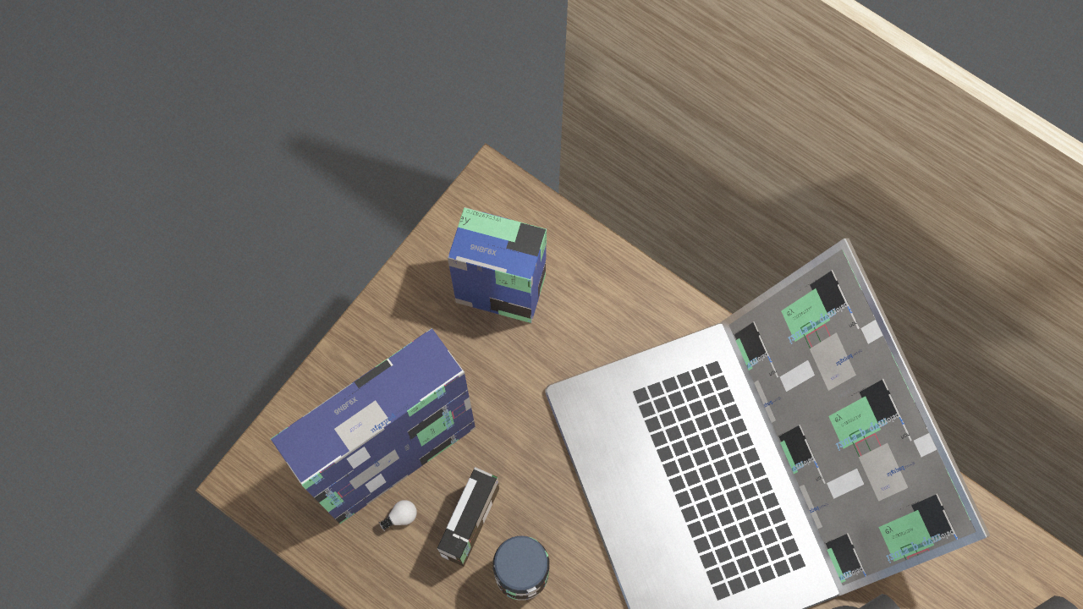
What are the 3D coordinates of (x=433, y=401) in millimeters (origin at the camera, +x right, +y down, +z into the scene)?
(-110, 99, 1324)

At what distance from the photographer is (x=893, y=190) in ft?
4.950

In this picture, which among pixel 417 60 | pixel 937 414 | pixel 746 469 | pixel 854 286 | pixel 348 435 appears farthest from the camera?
pixel 417 60

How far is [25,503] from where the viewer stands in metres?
2.203

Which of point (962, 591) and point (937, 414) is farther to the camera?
point (937, 414)

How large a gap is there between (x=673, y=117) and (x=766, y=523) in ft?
1.811

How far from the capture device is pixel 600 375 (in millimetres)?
1566

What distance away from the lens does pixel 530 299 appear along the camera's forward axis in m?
1.509

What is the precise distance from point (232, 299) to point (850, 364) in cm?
125.6

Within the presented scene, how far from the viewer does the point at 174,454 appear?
2.230 m

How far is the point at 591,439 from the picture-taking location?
1.542 m

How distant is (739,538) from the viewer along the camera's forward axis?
150.7 centimetres

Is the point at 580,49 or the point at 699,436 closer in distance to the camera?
the point at 699,436

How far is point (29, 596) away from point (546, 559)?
1.161m

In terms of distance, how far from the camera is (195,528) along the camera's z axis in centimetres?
219.2

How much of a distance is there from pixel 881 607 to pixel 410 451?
0.528 metres

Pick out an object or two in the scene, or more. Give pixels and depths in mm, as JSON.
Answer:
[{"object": "box", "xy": [380, 427], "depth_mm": 1287}, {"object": "bulb", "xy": [400, 514], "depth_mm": 1497}]

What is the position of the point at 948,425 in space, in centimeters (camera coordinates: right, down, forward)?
(62.0, 18.3, 197.1)
